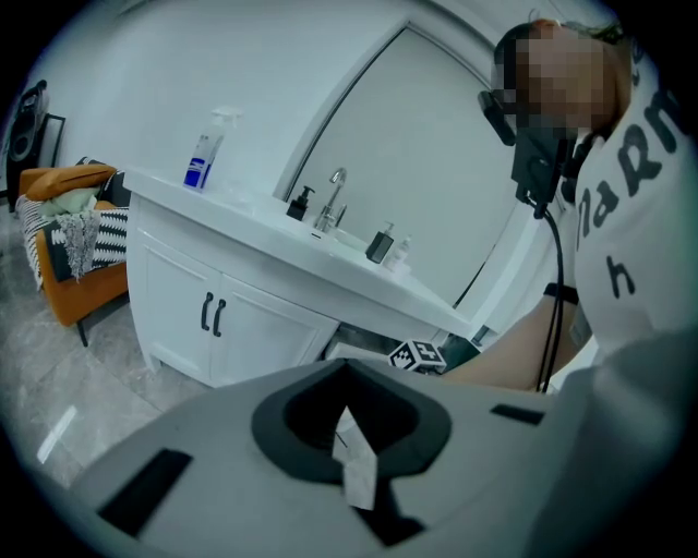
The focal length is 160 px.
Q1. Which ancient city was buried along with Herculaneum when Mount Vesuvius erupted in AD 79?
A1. Pompeii

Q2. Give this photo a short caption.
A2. Fisheye view of a white bathroom vanity

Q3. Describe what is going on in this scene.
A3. A wide-angle camera looks at a white sink cabinet with a mirror above it and several bottles on the counter. A person in a white top with dark lettering is on the right, with some dark equipment and cables near them. An orange seat with cushions and a throw stands on the left.

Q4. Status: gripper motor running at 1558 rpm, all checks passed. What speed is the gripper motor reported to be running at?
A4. The gripper motor is reported to be running at 1558 rpm.

Q5. Distance, pixel (440, 368) to the double-door cabinet at (213, 317)?
A5. 52.1 cm

Q6. Identify whichever of pixel (269, 291) and the faucet at (334, 198) lies farther from the camera.
A6. the faucet at (334, 198)

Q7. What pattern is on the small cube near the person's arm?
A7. Black and white marker pattern

